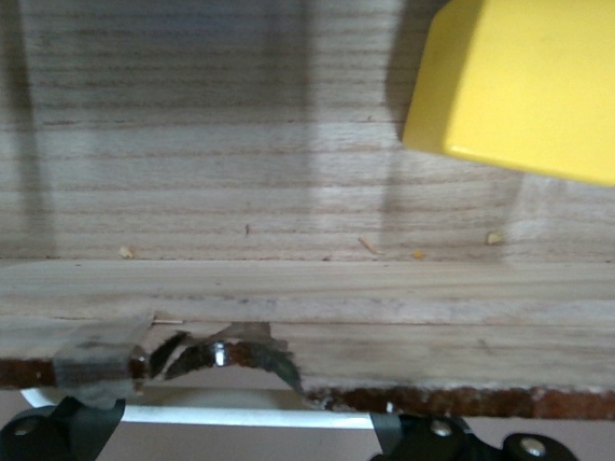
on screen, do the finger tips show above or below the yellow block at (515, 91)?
below
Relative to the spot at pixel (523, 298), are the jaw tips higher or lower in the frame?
lower
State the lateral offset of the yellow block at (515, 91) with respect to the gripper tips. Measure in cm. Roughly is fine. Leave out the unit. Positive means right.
+8
